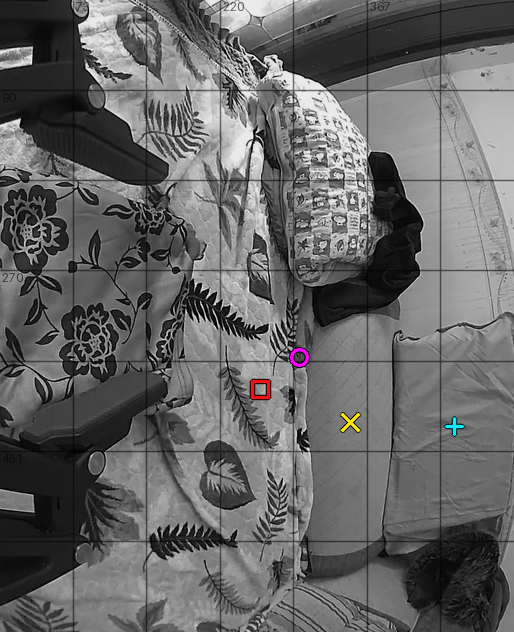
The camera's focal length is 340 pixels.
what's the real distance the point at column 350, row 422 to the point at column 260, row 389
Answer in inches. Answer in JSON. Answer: {"estimate_in": 10.4}
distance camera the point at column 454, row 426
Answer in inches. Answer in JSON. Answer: {"estimate_in": 28.8}
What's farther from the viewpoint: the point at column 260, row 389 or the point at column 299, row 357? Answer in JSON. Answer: {"estimate": "point at column 299, row 357"}
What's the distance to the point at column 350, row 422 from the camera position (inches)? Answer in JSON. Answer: {"estimate_in": 29.1}
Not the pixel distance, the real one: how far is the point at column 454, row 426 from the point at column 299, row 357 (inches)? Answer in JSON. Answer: {"estimate_in": 18.1}
